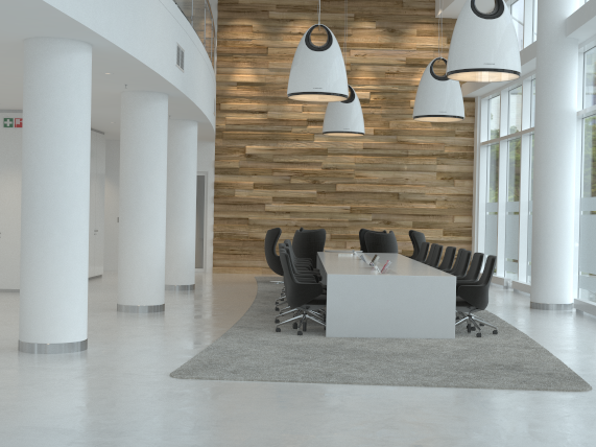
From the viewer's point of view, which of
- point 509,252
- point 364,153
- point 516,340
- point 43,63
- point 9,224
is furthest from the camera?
point 364,153

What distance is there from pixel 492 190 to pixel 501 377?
1337 centimetres

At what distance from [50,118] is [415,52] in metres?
14.0

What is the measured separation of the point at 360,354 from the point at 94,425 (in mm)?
3734

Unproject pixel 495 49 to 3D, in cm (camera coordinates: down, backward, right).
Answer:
(-197, -1041, 224)

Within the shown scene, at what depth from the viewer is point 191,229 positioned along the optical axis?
55.8 ft

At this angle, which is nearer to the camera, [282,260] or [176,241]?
[282,260]

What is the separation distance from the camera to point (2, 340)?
10091 mm

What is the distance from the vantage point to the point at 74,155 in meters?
9.30

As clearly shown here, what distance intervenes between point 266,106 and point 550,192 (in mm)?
9218

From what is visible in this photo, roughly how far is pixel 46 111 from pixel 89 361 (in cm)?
248

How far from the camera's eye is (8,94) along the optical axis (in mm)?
13897

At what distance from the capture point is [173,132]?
55.3 feet

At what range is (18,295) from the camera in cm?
1554

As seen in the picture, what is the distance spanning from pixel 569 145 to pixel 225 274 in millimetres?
9781

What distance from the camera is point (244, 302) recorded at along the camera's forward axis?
14884 millimetres

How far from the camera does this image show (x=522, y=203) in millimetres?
18373

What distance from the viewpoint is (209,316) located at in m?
12.7

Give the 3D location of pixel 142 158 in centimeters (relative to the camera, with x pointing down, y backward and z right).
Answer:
(-91, -1305, -216)

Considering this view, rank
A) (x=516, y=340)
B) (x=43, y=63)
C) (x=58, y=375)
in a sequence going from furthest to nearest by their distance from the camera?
(x=516, y=340) > (x=43, y=63) > (x=58, y=375)

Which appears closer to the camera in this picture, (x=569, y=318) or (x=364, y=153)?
(x=569, y=318)

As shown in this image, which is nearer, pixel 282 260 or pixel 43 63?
pixel 43 63

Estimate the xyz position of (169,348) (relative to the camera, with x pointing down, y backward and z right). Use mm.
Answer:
(1299, -9715, -1332)
